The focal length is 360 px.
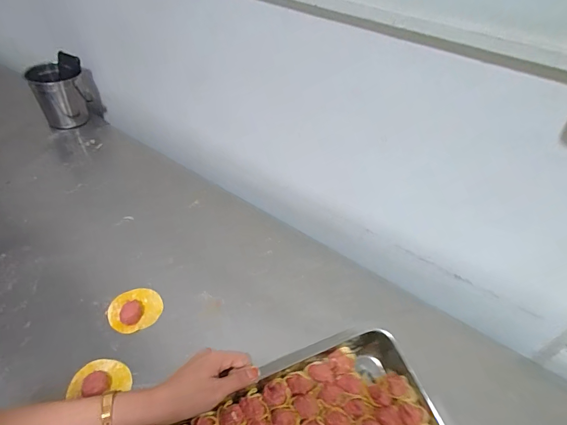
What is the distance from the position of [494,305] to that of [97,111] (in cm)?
107.8

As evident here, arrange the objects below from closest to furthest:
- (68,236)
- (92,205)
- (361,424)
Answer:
(361,424)
(68,236)
(92,205)

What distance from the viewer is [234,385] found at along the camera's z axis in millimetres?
408

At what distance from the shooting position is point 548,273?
22.67 inches

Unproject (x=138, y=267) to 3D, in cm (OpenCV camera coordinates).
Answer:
(-27.2, 10.3, 67.1)

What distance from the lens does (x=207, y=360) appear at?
421 millimetres

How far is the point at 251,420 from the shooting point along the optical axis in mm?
419

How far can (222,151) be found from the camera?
1.453 metres

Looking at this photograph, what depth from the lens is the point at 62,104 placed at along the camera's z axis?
938mm

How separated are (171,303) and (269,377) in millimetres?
258

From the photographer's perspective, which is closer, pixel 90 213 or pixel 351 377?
pixel 351 377

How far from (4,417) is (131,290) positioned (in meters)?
0.301

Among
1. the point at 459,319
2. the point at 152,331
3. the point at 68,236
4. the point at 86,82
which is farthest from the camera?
the point at 86,82

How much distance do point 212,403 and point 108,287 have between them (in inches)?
13.53

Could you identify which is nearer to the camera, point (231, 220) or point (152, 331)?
point (152, 331)

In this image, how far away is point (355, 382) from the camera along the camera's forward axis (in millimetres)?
444

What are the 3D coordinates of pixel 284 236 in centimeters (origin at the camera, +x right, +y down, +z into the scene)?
(0.1, 4.9, 74.3)

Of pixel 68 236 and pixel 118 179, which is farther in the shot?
pixel 118 179

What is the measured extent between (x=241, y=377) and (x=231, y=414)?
46 mm

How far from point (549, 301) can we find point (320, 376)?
1.358 feet

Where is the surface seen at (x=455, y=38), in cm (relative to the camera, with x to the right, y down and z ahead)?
(21.7, -21.9, 45.6)

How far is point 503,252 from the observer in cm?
60.1

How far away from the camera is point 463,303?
65.6 cm
